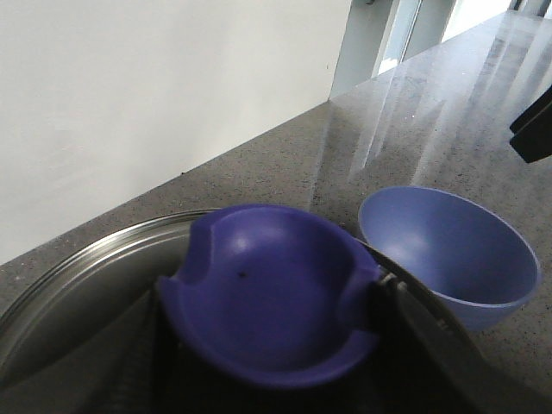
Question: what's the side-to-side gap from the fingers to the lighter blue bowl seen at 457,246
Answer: right: 6.9 in

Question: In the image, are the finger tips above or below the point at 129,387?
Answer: above

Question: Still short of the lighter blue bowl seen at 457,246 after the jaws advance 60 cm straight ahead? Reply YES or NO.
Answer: NO

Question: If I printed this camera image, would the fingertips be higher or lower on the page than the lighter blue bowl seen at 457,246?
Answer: lower

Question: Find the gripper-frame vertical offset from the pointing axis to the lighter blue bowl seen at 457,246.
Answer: down: 4.8 in

